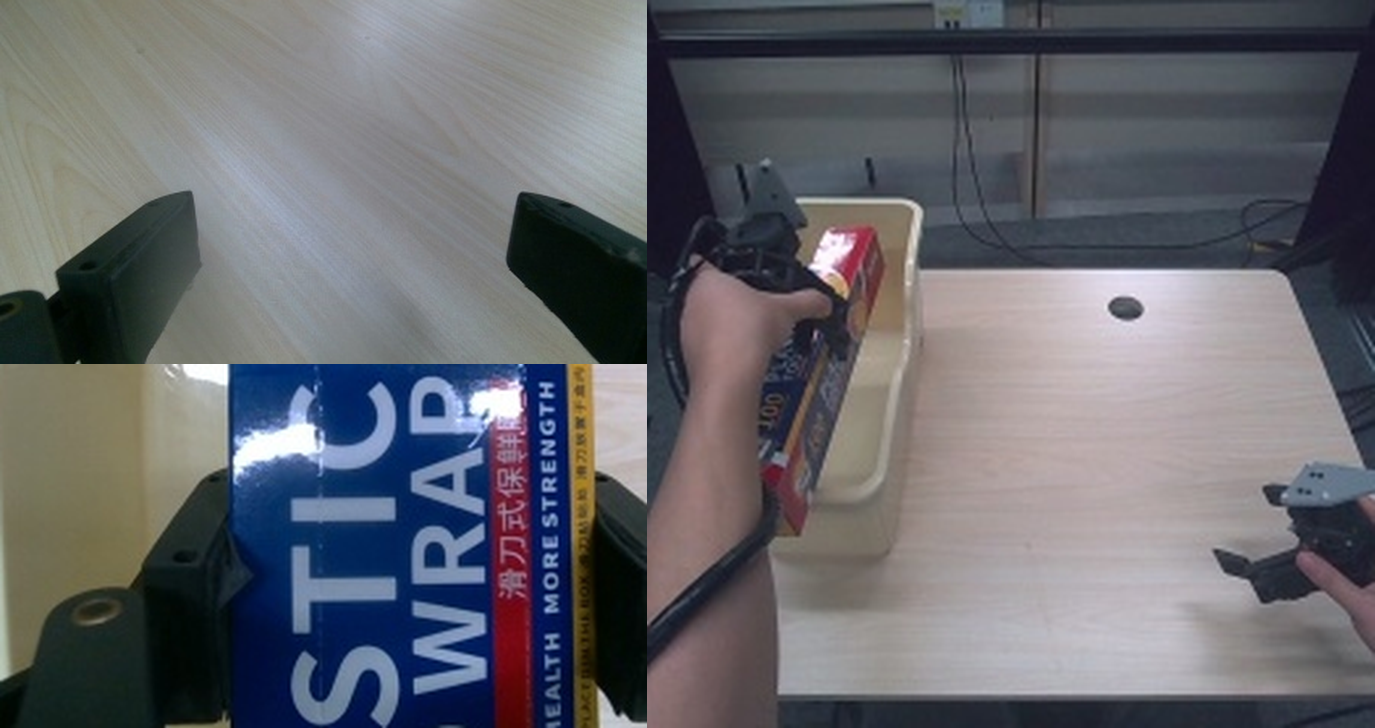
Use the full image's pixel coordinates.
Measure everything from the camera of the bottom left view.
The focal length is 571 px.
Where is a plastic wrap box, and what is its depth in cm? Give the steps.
Position in the image: (402, 480)
Edges: (228, 469), (593, 469)
Size in the image = 593 − 228 = 365 px
Real size ≈ 5.3 cm
Distance = focal length × real size / size in the image = 571 × 5.3 / 365 = 8.3 cm
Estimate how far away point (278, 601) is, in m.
0.081
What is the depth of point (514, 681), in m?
0.081
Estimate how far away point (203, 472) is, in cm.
30.4
